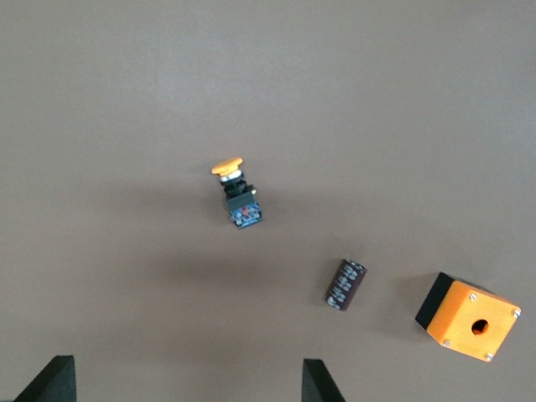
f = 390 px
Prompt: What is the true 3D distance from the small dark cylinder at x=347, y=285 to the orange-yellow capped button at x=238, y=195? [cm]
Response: About 18.0cm.

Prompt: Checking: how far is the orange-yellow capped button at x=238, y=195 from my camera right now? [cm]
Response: Roughly 46.1cm from the viewpoint.

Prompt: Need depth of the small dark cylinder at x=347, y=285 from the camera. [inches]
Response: About 19.3in.

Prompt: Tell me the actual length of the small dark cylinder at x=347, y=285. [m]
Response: That's around 0.064m.

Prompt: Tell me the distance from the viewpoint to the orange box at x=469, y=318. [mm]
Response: It's 462mm away.

